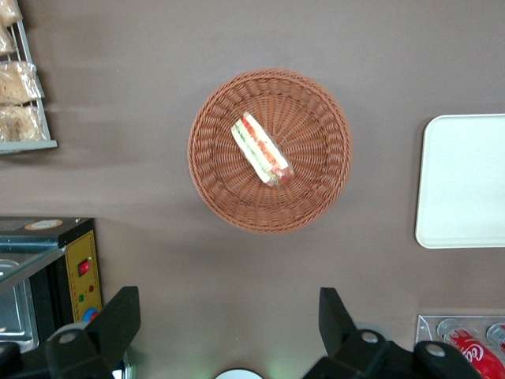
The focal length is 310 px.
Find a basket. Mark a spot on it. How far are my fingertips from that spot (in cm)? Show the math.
Where the fingertips would meet: at (231, 291), depth: about 16.3 cm
Basket: at (213, 178), depth: about 58.9 cm
Forward = object depth - fingertip depth = 58.9 - 16.3 = 42.6 cm
Right of the fingertips: about -6.7 cm
Down from the fingertips: about -8.1 cm
Straight-line distance = sqrt(forward^2 + right^2 + down^2) = sqrt(42.6^2 + (-6.7)^2 + (-8.1)^2) = 43.9 cm
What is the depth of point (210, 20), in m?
0.555
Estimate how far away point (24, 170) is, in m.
0.623
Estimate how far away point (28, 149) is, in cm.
55.5
